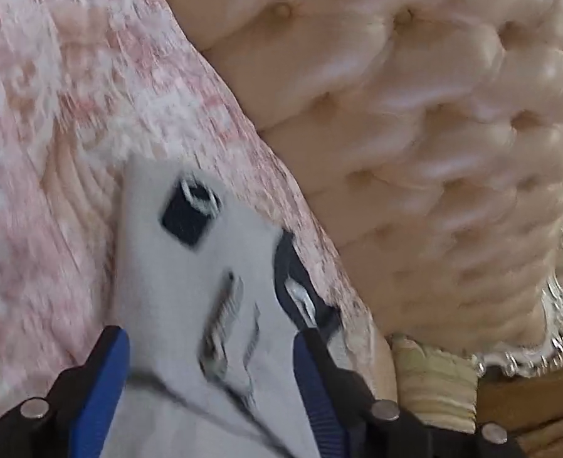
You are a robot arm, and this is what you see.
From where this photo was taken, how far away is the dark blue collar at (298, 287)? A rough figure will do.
31 cm
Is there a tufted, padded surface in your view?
Yes, there is a tan tufted surface at the upper right.
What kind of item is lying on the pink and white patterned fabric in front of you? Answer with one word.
Clothing
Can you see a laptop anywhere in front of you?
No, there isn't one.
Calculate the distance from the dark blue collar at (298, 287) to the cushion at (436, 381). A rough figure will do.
71 cm
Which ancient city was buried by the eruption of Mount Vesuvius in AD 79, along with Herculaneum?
Pompeii
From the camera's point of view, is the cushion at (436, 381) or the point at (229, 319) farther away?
the cushion
